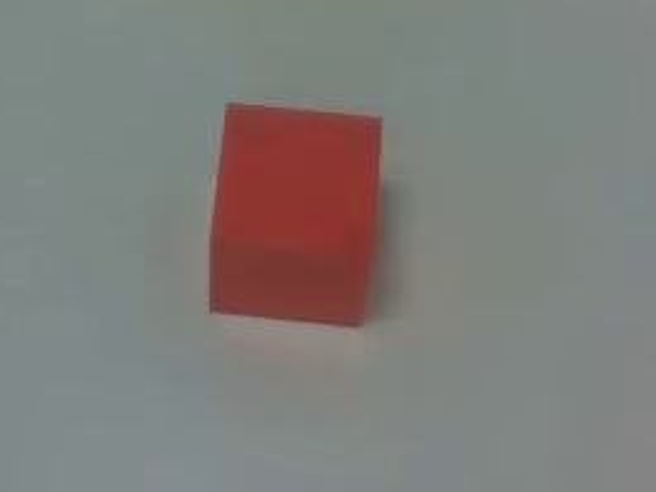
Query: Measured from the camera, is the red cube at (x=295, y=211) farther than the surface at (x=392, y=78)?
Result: no
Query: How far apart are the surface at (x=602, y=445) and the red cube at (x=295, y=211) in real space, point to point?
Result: Around 0.095 m, point to point.
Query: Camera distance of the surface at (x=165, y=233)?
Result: The camera is 0.411 m from the surface at (x=165, y=233).
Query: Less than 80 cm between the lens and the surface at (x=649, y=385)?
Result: yes
